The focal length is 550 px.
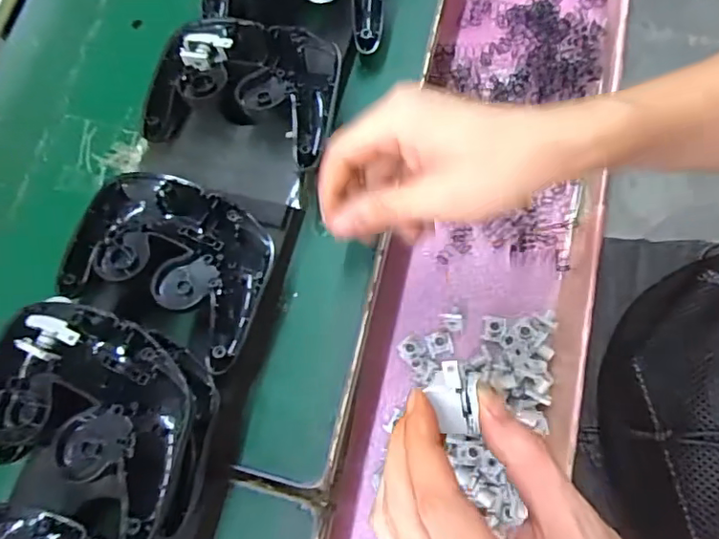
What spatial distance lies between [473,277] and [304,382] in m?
0.179

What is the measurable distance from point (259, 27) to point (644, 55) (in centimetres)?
103.0

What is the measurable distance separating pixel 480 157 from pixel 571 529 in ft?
0.582

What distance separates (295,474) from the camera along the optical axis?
34.7 cm

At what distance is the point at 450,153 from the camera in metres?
0.286

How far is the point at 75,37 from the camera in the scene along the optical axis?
508 mm

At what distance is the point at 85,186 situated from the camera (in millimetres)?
444

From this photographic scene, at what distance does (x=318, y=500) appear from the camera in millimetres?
356

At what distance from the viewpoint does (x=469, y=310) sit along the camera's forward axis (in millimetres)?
458

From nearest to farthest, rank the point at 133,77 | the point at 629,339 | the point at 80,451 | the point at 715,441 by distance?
1. the point at 80,451
2. the point at 715,441
3. the point at 629,339
4. the point at 133,77

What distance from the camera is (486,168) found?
0.285 m

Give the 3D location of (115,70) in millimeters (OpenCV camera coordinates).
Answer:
(-218, -178, 488)

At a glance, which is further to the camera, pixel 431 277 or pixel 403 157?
pixel 431 277

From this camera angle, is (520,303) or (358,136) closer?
(358,136)

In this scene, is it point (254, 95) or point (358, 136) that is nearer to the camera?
point (358, 136)

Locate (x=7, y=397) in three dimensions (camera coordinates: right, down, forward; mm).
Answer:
(-192, 70, 299)

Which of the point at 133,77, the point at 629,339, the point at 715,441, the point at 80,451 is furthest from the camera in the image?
the point at 133,77

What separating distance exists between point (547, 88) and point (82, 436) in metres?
0.457

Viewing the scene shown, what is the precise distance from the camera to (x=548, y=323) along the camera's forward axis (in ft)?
1.419

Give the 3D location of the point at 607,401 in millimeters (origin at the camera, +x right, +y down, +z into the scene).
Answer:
(190, 101, 418)

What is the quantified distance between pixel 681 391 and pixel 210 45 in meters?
0.415

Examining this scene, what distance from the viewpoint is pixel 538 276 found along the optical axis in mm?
456

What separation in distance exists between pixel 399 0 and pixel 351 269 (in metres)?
0.245
